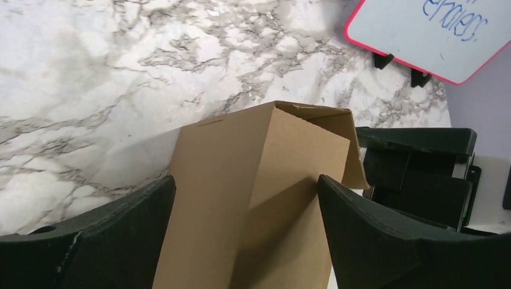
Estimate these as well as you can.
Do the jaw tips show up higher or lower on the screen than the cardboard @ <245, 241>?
Higher.
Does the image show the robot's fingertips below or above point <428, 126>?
Below.
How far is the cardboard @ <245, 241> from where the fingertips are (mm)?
About 34 mm.
